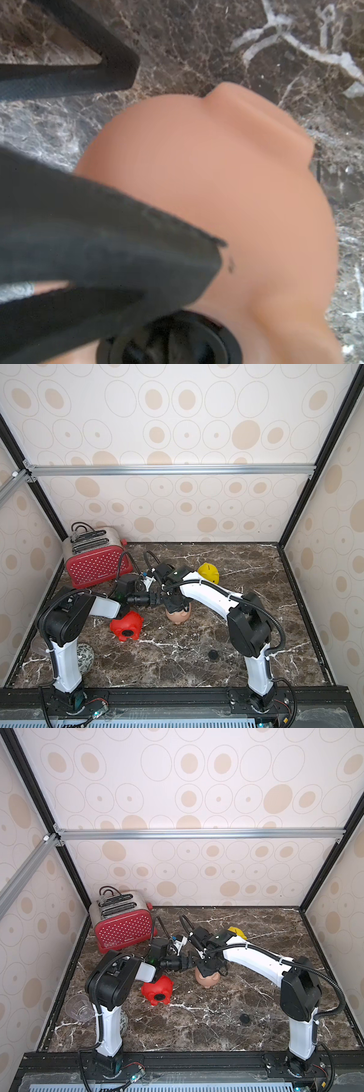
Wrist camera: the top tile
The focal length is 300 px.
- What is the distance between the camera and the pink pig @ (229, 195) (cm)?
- Approximately 7.8 centimeters.
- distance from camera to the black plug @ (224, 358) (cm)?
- Approximately 8.9 centimeters.
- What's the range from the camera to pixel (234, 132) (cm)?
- Approximately 8.8 centimeters.
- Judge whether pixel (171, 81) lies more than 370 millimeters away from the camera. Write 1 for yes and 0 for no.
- 0
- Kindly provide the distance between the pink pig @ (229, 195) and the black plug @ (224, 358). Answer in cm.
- Approximately 4.6 centimeters.
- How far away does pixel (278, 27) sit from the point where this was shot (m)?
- Approximately 0.161 meters.
